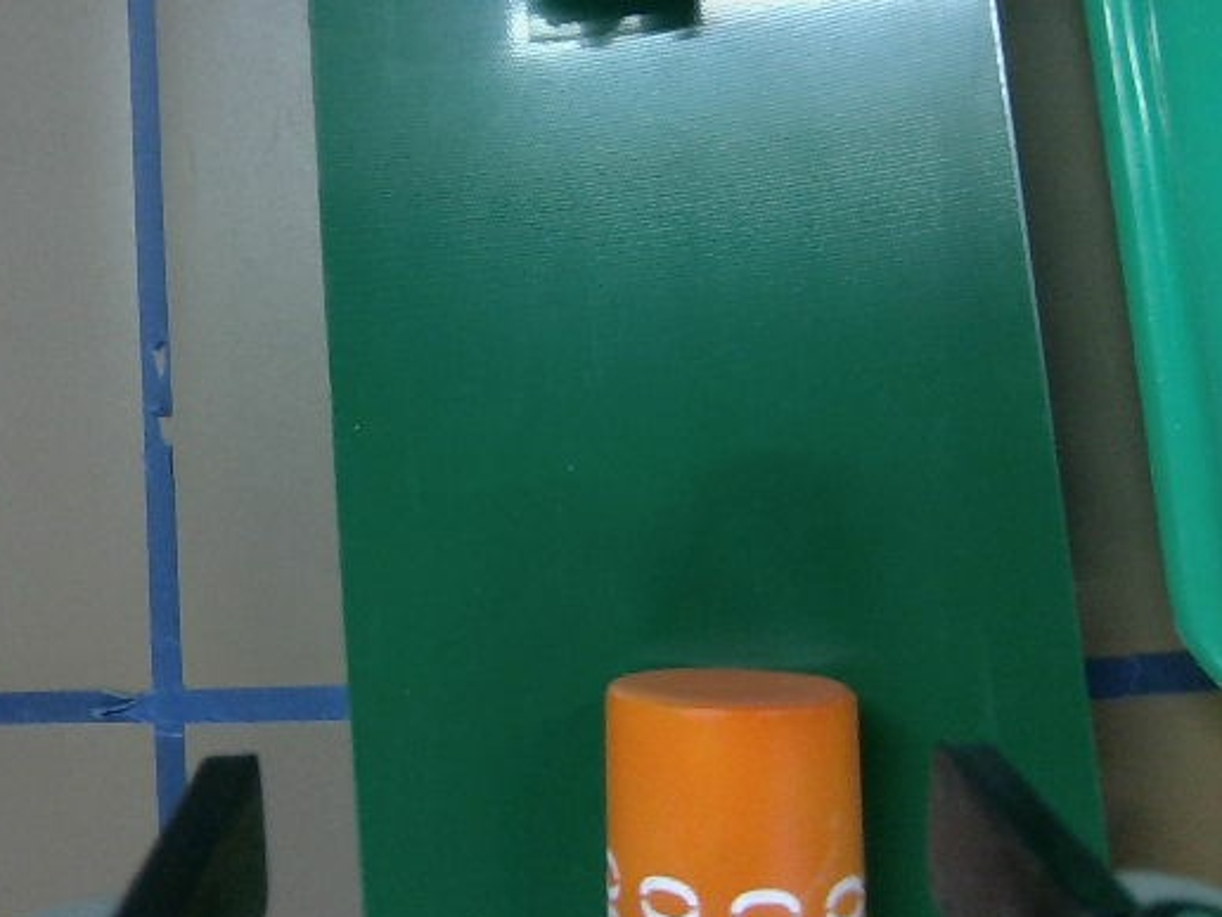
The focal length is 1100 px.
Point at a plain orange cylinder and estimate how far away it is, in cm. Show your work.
Pixel: (732, 764)
Endpoints: (607, 808), (860, 808)
Apparent size = 860 - 607 = 253 px
Actual size ≈ 4.7 cm
Distance = focal length × actual size / apparent size = 1100 × 4.7 / 253 = 20.4 cm
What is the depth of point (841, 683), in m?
0.218
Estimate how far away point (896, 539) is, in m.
0.222
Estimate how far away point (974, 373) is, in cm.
22.1
